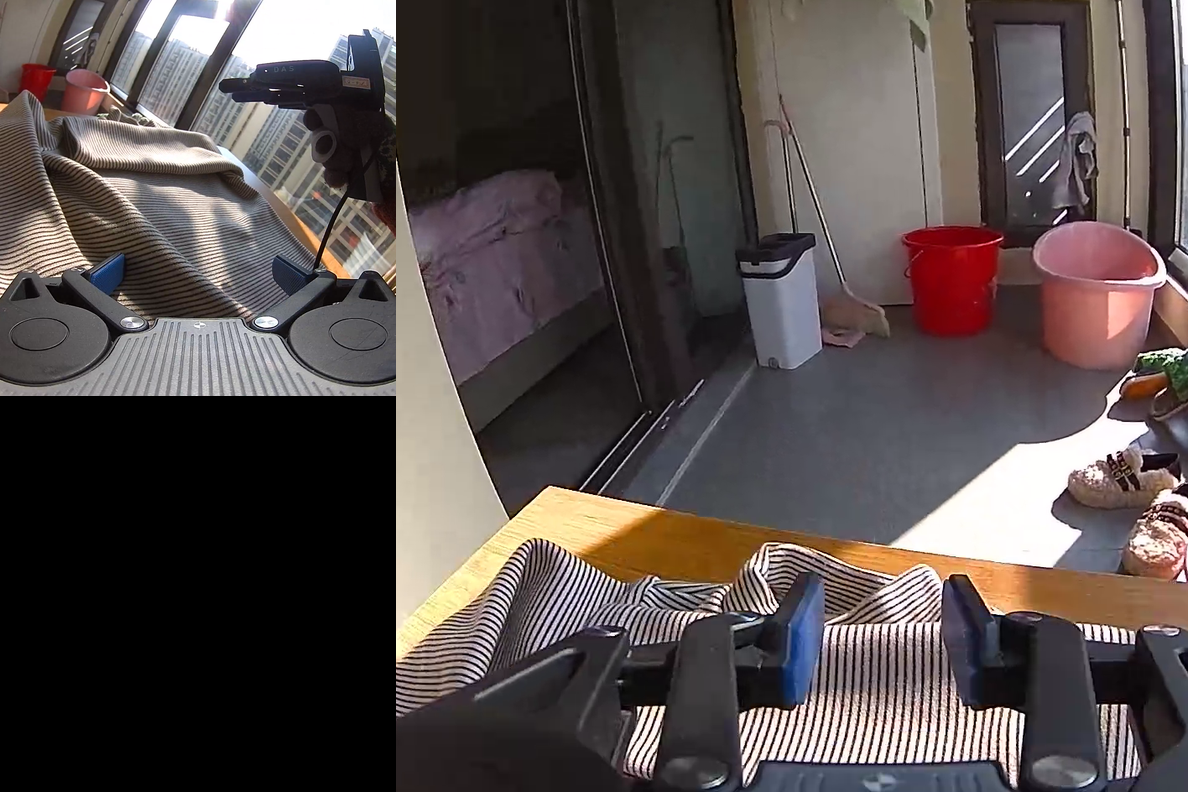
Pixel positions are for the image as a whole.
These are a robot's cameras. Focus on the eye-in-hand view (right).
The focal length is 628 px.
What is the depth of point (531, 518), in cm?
45.3
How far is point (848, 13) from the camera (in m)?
1.854
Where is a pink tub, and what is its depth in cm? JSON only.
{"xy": [1095, 293], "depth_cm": 169.1}
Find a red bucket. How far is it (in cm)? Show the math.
Position in the image: (953, 276)
Edges: (910, 281), (996, 281)
Span in pixels = 996 - 910 = 86 px
Real span ~ 29.3 cm
Depth = focal length * real span / span in pixels = 628 * 29.3 / 86 = 214.0 cm
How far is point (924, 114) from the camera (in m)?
2.058
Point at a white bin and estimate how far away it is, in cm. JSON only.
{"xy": [780, 297], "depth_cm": 185.9}
